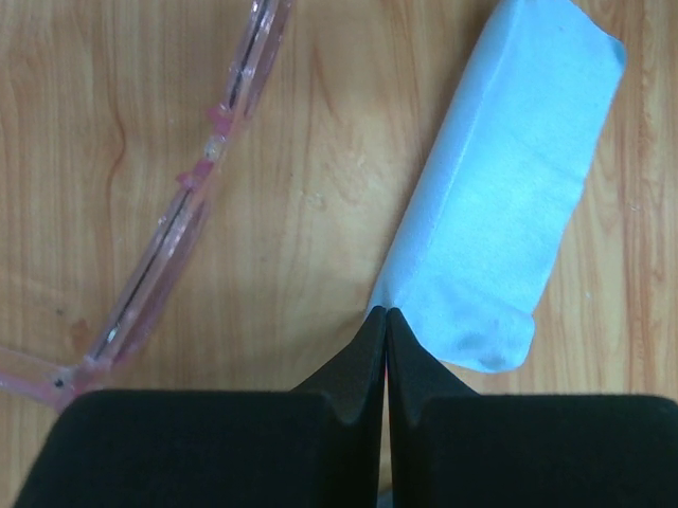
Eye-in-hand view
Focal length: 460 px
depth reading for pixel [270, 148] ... 15.5 cm.
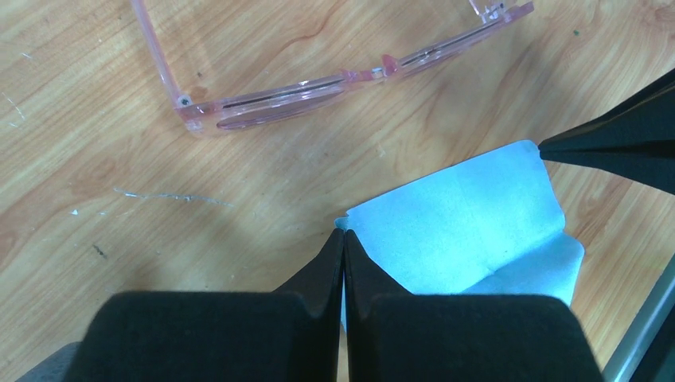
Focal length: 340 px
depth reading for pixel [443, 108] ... 17.5 cm.
